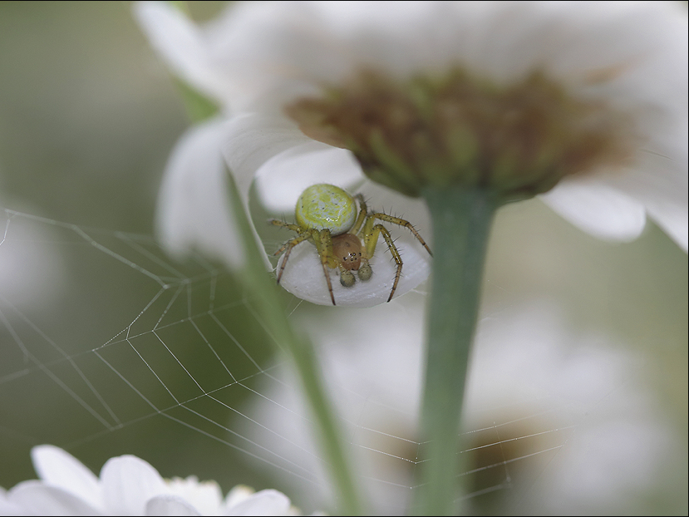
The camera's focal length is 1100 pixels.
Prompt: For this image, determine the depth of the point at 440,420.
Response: Estimated at 7.4 cm.

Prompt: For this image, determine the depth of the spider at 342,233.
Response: Estimated at 7.5 cm.

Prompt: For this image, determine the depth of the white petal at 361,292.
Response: Estimated at 7.3 cm.

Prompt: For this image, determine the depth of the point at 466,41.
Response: Estimated at 7.1 cm.

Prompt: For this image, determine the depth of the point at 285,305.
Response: Estimated at 7.3 cm.

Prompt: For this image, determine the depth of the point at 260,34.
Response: Estimated at 7.0 cm.

